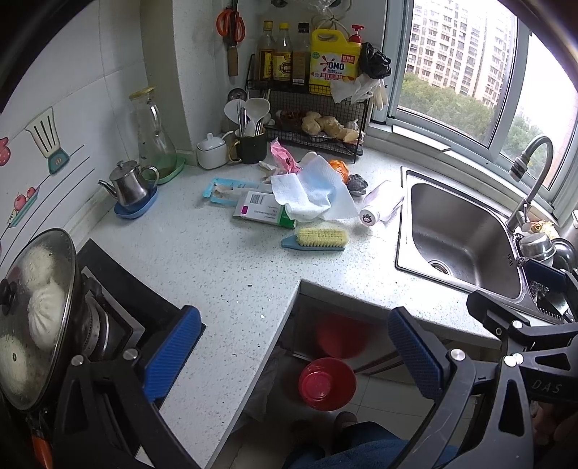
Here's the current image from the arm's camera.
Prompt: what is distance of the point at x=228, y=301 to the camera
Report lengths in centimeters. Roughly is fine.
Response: 33cm.

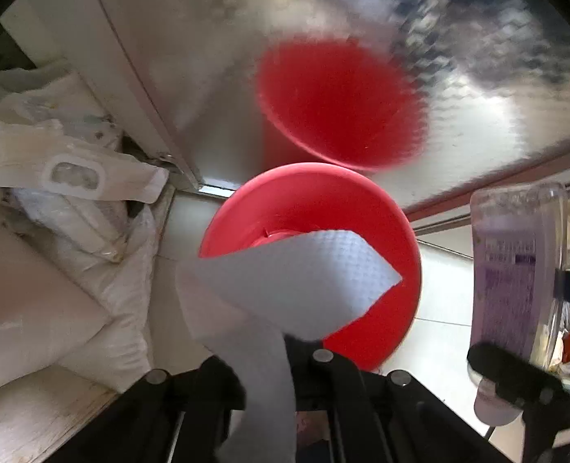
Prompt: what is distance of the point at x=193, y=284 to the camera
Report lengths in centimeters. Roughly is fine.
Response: 10cm.

